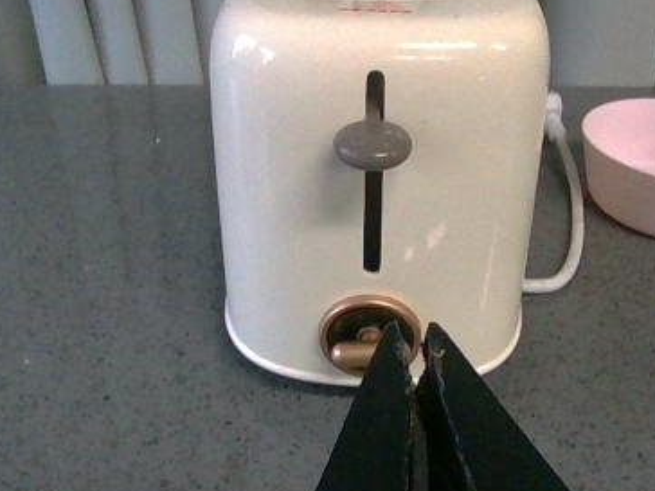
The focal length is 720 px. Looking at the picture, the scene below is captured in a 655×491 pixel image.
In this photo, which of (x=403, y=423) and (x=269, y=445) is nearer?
(x=403, y=423)

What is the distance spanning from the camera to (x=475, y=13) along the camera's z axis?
0.23 m

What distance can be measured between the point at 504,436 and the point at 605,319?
0.30m

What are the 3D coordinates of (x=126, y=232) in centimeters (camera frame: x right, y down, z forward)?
(-11.8, -0.8, 42.5)

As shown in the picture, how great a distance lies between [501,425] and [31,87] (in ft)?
2.06

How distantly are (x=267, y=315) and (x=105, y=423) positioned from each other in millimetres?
83

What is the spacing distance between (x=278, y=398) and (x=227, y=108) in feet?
0.43

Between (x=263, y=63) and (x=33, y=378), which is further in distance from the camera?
(x=33, y=378)

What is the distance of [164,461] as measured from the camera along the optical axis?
28.7 cm

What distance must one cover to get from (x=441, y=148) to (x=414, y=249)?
0.134 ft

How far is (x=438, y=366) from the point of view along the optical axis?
0.09m

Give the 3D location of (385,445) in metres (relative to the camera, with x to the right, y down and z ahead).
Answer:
(0.006, 0.020, 0.075)

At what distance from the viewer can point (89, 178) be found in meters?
0.48

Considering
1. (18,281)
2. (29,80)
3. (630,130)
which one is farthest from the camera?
(29,80)

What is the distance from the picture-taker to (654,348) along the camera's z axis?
336mm

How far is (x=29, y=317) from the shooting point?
36.2 cm

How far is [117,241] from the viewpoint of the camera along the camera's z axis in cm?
41.6

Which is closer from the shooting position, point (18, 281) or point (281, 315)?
point (281, 315)

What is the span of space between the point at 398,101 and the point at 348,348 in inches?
3.83

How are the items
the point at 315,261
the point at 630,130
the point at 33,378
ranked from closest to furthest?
1. the point at 315,261
2. the point at 33,378
3. the point at 630,130

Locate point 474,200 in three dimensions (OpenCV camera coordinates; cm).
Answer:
(5.2, -1.6, 25.2)

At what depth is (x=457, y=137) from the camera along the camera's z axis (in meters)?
0.24

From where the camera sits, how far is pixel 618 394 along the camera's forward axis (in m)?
0.31
